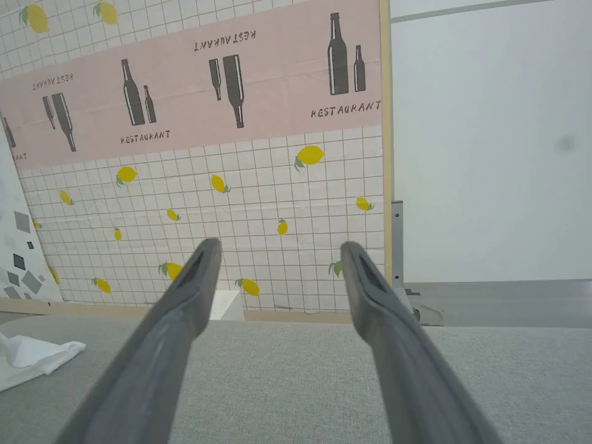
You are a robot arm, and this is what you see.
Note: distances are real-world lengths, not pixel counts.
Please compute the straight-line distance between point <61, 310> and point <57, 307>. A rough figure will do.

My estimate is 3 cm.

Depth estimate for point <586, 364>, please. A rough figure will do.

Roughly 32 cm.

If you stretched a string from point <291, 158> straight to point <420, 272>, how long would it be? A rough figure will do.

approx 59 cm

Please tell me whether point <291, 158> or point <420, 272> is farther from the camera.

My answer is point <420, 272>.

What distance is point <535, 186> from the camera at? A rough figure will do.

Its depth is about 92 cm.

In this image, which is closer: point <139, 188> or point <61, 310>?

I'd say point <139, 188>.

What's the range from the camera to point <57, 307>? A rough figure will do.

It's about 117 cm away.

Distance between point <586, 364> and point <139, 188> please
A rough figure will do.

Best guess: 104 cm.

